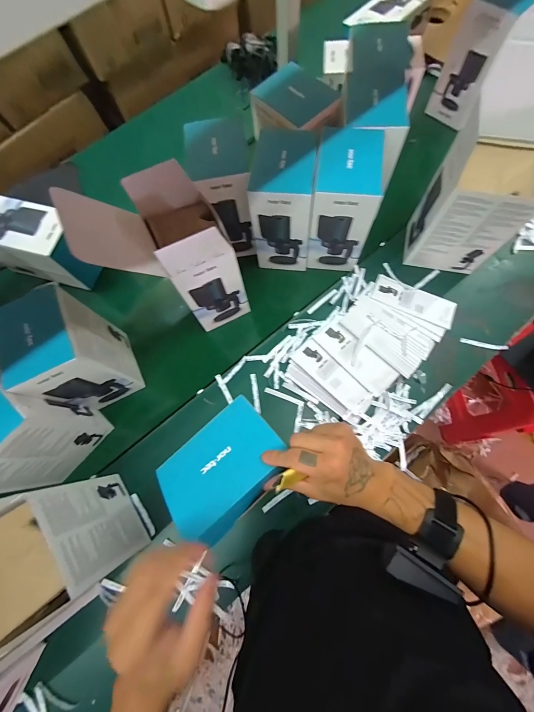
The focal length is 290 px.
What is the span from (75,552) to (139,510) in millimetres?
205

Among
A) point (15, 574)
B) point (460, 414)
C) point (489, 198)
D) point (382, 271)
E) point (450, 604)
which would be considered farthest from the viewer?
point (460, 414)

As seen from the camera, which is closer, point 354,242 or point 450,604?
point 450,604

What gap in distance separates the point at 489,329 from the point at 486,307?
54 mm

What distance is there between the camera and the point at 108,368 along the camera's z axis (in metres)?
0.536

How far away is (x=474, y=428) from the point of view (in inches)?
44.25

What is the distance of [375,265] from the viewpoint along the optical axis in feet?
2.286

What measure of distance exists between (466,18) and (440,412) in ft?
4.169

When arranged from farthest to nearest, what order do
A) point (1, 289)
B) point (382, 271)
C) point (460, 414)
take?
point (460, 414)
point (1, 289)
point (382, 271)

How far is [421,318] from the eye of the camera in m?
0.642

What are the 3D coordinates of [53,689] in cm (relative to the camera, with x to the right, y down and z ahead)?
(-37.1, 58.0, 51.1)

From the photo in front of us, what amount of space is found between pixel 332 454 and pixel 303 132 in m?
0.589

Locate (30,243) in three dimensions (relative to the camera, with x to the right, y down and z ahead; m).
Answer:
(-0.507, -0.241, 0.631)

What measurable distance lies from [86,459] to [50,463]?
0.108 metres

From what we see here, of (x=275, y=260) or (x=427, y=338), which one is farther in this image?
(x=275, y=260)

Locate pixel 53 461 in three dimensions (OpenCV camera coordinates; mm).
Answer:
(-393, 194, 542)

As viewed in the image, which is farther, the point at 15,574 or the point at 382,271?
the point at 382,271

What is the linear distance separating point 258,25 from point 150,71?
1.430 ft

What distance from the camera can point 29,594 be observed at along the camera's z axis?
14.27 inches

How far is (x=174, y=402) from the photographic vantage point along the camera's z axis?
2.476 ft

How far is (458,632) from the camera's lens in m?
0.275

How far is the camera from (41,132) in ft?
2.816

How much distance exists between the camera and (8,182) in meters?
0.900
